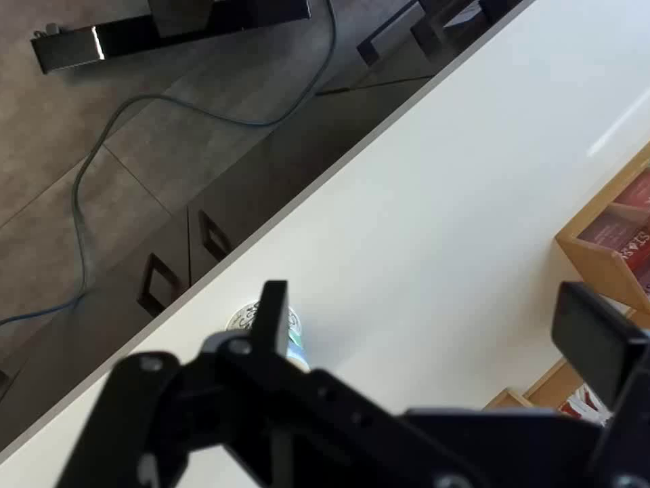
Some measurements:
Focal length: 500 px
<question>How far away from the viewer does the counter at (403, 230) sit (mm)? No need to be exact. Return JSON.</question>
<answer>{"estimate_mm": 585}</answer>
<question>Work out how far pixel (492, 81) is from the camera's viewpoint. (Unit: mm) No need to be exact. Return JSON.</question>
<answer>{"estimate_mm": 568}</answer>
<question>Along the optical axis, what's the offset from pixel (255, 333) to pixel (89, 219) (mm)? No need to be exact. Return JSON.</question>
<answer>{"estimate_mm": 1186}</answer>
<question>depth check: pixel (201, 179) beyond pixel (363, 93)? Return JSON.</question>
<answer>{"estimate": true}</answer>
